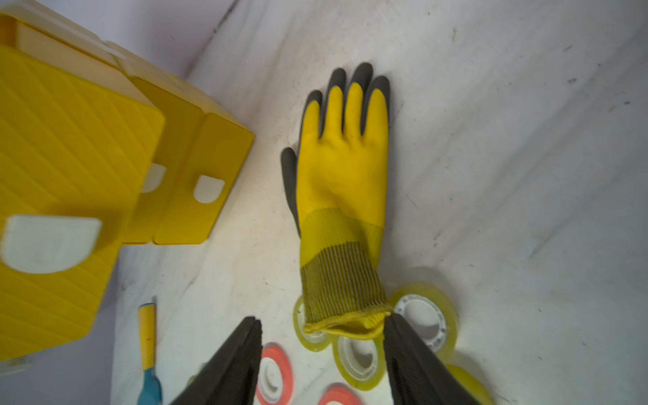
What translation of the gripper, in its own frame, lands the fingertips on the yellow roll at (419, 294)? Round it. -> Right 7 cm / down 4 cm / forward 6 cm
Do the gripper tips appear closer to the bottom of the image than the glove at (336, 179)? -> Yes
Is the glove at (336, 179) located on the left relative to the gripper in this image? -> No
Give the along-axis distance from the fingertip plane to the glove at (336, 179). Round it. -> Around 13 cm
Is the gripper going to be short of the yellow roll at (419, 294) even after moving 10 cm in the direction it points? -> No
